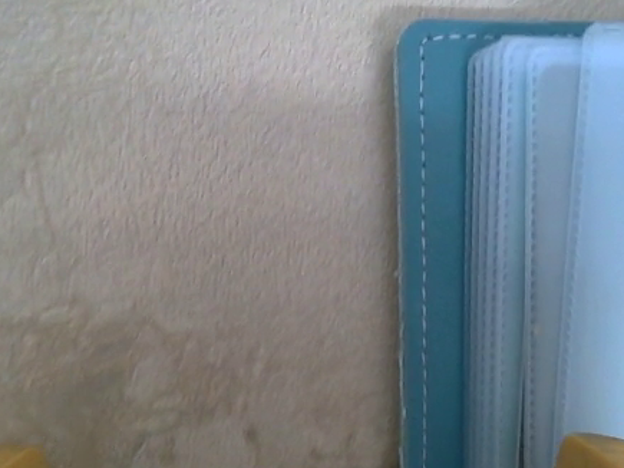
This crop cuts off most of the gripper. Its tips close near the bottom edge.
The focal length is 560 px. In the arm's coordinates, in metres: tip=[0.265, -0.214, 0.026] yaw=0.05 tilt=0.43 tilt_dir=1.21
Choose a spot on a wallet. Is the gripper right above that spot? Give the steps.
Wallet: pixel (577, 155)
Going straight down, the gripper lands at: (284, 442)
Gap right in the picture ≈ 0.049 m
Gap up in the picture ≈ 0.052 m
Picture right, in the arm's axes = (cos(yaw), sin(yaw)) = (cos(0.05), sin(0.05)) = (0.999, 0.050)
Picture up, in the arm's axes = (-sin(yaw), cos(yaw)) = (-0.050, 0.999)
Move = gap right * picture right + gap up * picture up = 0.049 * (0.999, 0.050) + 0.052 * (-0.050, 0.999) = (0.046, 0.054) m
Target = tip + move = (0.265, -0.214) + (0.046, 0.054) = (0.311, -0.160) m
Distance to move = sqrt(0.046^2 + 0.054^2) = 0.071 m
Lined up (within 0.02 m)? 0.071 >= 0.02, so no
